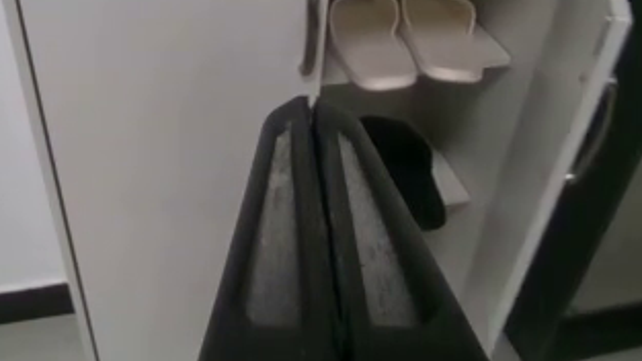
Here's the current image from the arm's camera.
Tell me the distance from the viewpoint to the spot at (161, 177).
0.599m.

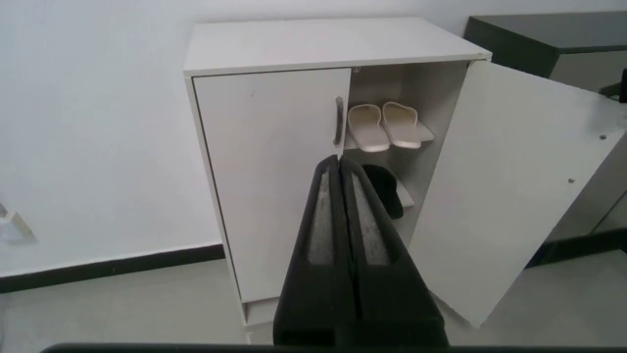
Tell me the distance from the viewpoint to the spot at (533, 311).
1.046m.

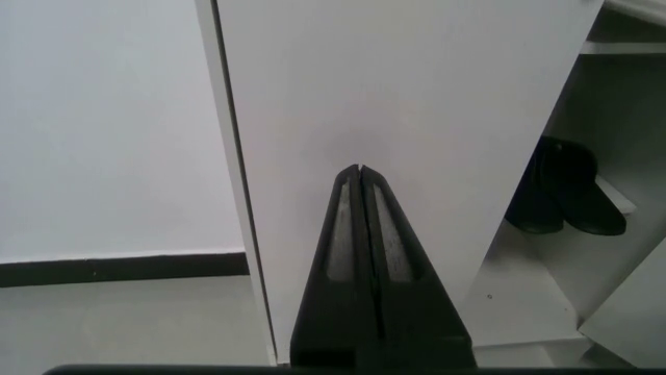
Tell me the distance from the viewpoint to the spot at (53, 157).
0.542m.

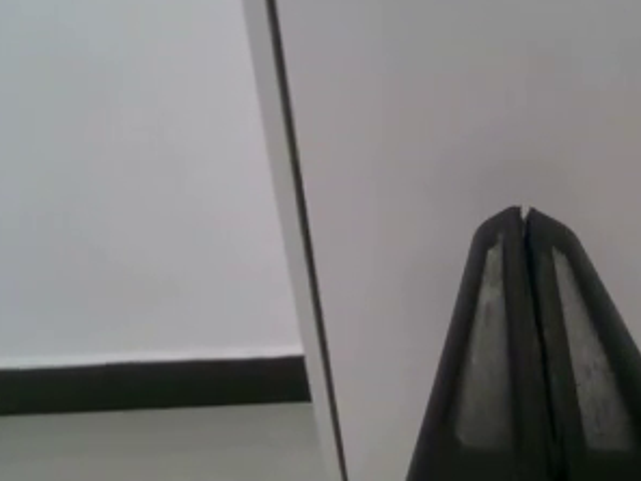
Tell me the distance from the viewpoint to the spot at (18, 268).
0.714m.

